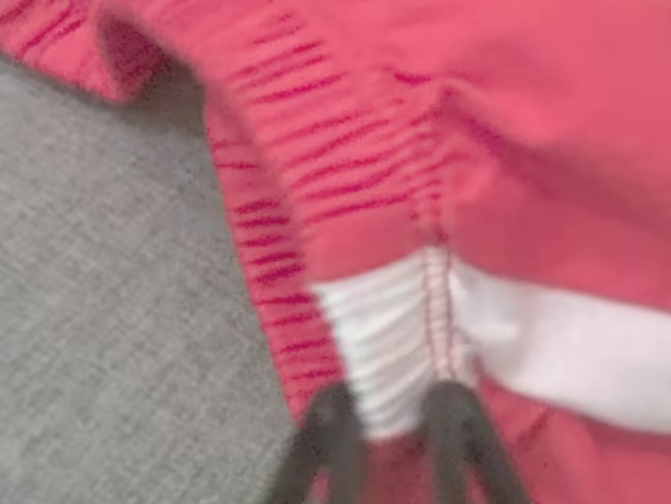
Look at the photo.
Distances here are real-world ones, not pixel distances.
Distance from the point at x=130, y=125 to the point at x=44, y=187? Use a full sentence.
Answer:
The point at x=44, y=187 and the point at x=130, y=125 are 0.8 inches apart.
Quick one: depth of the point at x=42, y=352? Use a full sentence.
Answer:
Along the camera's viewing axis, the point at x=42, y=352 is 5.1 inches out.
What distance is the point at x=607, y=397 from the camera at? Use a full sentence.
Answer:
The distance from the camera to the point at x=607, y=397 is 4.5 inches.
